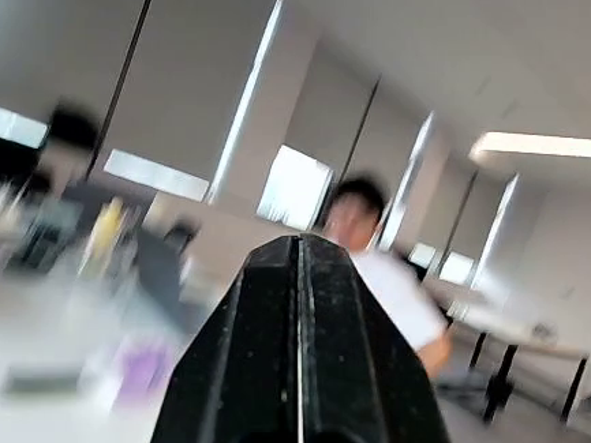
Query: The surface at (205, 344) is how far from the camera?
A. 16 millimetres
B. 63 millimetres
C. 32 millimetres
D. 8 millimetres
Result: B. 63 millimetres
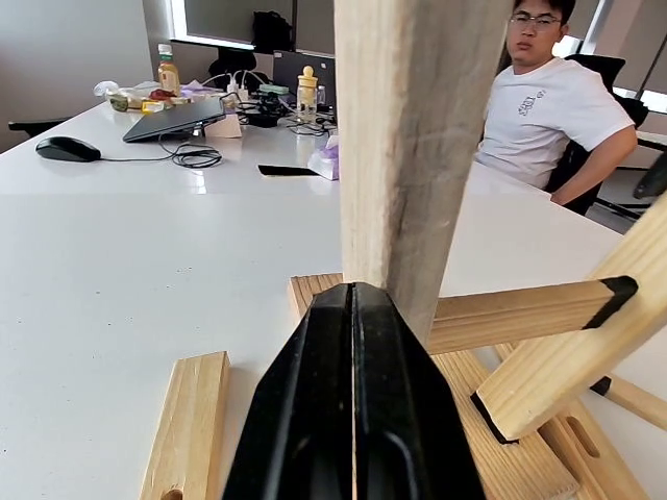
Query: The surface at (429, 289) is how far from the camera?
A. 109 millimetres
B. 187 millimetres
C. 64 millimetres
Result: A. 109 millimetres
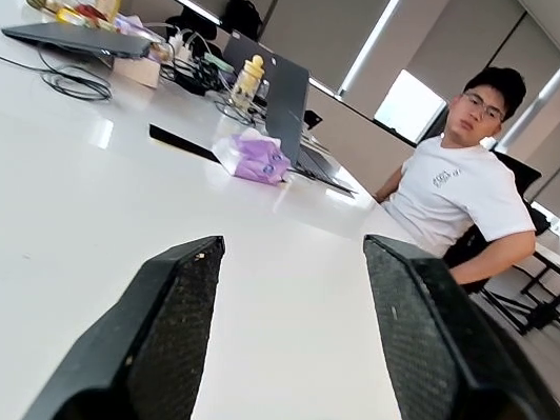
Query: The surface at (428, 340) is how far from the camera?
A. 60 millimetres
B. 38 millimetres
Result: A. 60 millimetres
